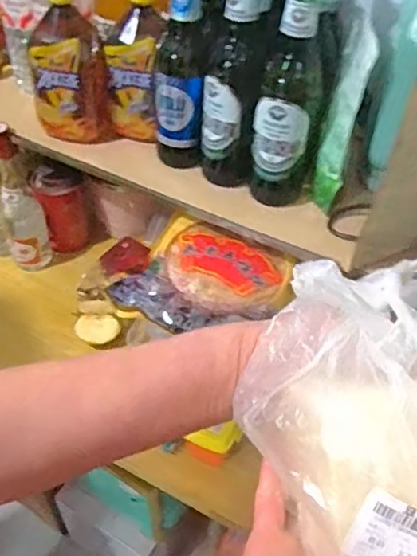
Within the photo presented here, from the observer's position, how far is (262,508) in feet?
1.074

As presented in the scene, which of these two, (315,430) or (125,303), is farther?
(125,303)

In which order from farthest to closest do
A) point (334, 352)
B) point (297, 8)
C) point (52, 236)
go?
point (52, 236) → point (297, 8) → point (334, 352)

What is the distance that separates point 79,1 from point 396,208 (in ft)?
1.872

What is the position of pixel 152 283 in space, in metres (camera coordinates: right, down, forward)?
(-0.077, 0.010, 0.806)

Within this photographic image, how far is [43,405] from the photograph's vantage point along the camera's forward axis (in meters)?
0.340

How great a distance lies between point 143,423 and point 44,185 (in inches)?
28.48

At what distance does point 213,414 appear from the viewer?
36.8 centimetres

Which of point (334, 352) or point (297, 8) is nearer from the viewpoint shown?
point (334, 352)

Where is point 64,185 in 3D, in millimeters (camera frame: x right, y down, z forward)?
(-244, -153, 1008)

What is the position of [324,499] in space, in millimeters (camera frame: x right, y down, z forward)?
(53, 102, 263)

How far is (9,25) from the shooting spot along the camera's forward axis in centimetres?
88.5

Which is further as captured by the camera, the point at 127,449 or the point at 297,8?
the point at 297,8

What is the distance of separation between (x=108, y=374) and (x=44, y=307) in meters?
0.759

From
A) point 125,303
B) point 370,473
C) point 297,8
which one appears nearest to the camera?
point 370,473

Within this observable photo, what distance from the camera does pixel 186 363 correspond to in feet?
1.166

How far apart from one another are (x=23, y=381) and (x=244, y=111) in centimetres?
50.7

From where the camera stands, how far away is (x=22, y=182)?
97.1cm

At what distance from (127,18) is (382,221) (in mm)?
433

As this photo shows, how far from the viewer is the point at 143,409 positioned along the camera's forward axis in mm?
353

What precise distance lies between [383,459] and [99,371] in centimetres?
17.6

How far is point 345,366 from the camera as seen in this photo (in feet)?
0.921

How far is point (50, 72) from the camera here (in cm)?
81.0
